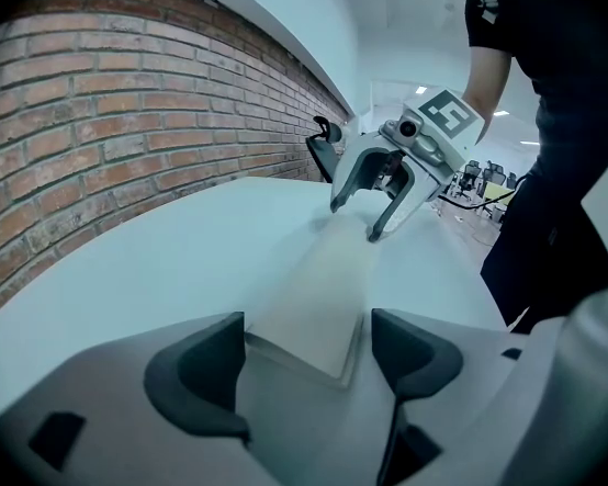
### Is the distance from the camera to the spot at (284, 201) smaller than the distance from the camera to the spot at (160, 255)? Answer yes or no.
no

### Is the distance from the camera to the spot at (297, 236) smaller than the distance from the camera to the spot at (202, 287)? Answer yes or no.
no

### Is the distance from the camera to the spot at (187, 158) smaller than the distance from the camera to the spot at (179, 228)? Answer yes or no.
no

